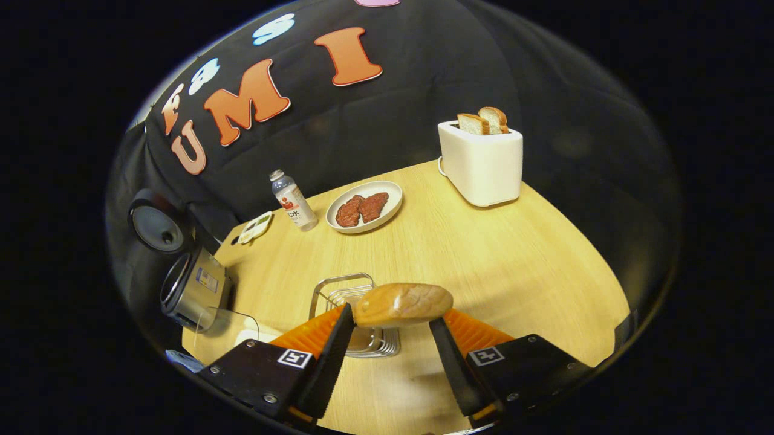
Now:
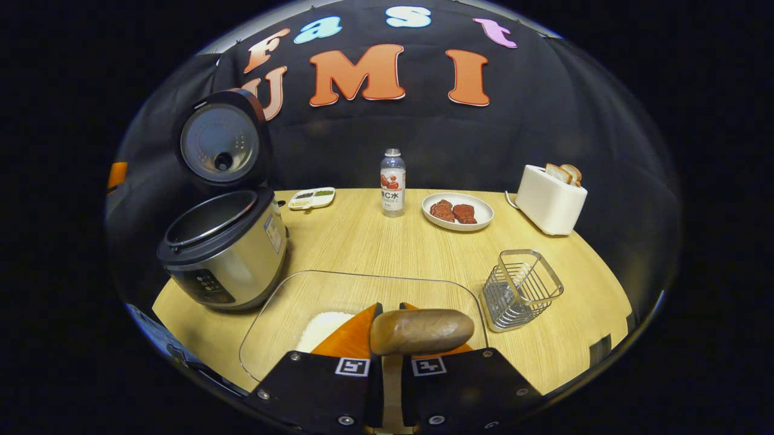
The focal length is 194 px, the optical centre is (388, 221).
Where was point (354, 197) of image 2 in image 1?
[284, 216]
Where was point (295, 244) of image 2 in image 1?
[240, 278]
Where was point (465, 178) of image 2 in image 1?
[390, 158]
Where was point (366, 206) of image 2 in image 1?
[289, 225]
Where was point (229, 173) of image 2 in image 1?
[174, 243]
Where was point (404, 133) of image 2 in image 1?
[307, 138]
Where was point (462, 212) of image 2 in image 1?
[369, 207]
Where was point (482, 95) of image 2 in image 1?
[370, 66]
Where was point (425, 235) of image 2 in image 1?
[326, 246]
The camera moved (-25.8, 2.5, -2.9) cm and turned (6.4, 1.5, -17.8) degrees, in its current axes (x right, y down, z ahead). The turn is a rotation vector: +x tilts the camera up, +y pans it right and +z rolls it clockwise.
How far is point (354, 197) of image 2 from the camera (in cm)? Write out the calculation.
In image 1: (284, 216)
Lens distortion: too large to triangulate
Depth ~ 67.9 cm
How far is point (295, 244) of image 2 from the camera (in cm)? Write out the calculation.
In image 1: (240, 278)
Lens distortion: too large to triangulate
Depth ~ 42.0 cm
